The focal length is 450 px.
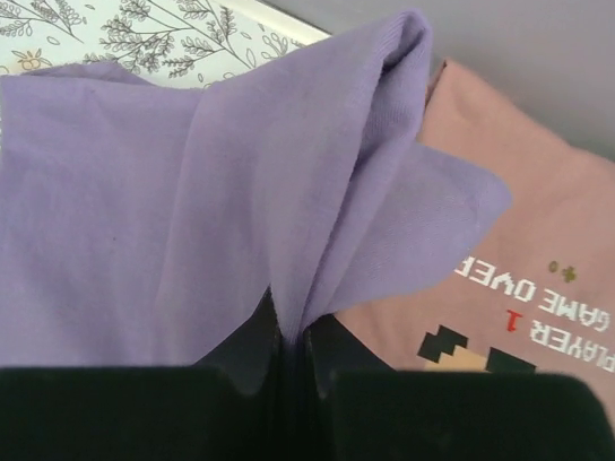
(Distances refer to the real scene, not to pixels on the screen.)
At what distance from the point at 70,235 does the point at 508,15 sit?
0.25 metres

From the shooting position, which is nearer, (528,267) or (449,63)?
(449,63)

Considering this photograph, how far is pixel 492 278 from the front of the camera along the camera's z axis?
0.864 feet

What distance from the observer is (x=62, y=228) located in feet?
0.74

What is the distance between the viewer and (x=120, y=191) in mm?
228

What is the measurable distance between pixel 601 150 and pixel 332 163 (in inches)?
10.65

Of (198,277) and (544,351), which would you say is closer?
(198,277)

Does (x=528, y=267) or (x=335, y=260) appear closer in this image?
(x=335, y=260)

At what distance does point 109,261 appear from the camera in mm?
228

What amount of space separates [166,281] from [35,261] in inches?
2.77

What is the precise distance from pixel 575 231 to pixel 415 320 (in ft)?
0.40

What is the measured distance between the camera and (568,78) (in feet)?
0.82

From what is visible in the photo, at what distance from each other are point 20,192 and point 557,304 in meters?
0.31

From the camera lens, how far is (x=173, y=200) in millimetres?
226

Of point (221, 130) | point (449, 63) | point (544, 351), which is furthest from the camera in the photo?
point (544, 351)

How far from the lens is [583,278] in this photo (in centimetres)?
28.0

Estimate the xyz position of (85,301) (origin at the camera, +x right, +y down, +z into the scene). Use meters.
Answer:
(-0.115, 0.036, 0.225)

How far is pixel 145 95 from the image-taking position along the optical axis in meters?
0.23

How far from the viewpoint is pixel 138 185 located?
0.23m

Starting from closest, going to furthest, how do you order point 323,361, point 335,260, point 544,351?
point 323,361, point 335,260, point 544,351

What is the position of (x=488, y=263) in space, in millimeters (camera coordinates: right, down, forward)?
(107, 20, 263)

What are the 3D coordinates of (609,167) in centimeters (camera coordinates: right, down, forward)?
(19.5, -4.1, 28.7)

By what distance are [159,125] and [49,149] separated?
5.7 centimetres
